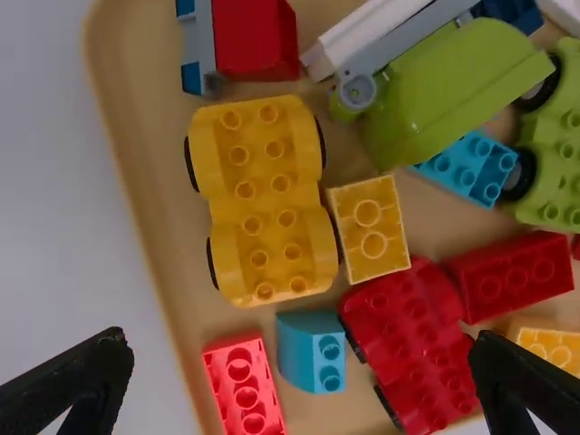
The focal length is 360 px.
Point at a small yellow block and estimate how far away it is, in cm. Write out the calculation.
Position in the image: (369, 231)
Edge pixels: (359, 182), (383, 275)
Apparent size = sqrt((383 - 359)^2 + (275 - 182)^2) = 96 px
Physical size ≈ 4.7 cm
Distance from the camera = focal length * physical size / apparent size = 360 * 4.7 / 96 = 17.6 cm
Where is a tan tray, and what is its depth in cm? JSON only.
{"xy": [186, 300], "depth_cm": 18.6}
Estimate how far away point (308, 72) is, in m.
0.18
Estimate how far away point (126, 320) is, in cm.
18.6
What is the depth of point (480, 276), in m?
0.18
